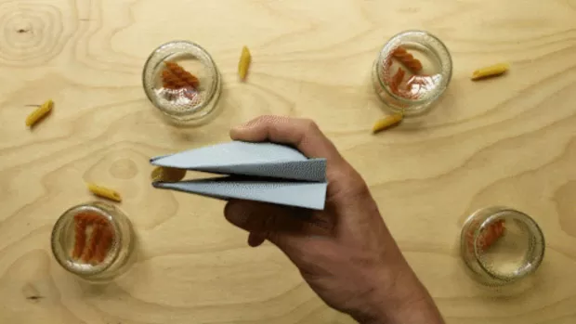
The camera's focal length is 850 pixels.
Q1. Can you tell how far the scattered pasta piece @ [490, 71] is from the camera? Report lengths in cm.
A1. 74.5 cm

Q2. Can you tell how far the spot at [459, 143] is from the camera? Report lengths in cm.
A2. 74.4 cm

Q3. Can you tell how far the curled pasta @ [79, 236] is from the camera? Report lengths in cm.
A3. 73.6 cm

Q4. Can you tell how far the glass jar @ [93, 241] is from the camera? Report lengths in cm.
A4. 73.8 cm

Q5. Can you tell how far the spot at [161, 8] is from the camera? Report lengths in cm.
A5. 75.3 cm

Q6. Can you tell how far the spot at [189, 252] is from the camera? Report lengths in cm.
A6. 73.6 cm

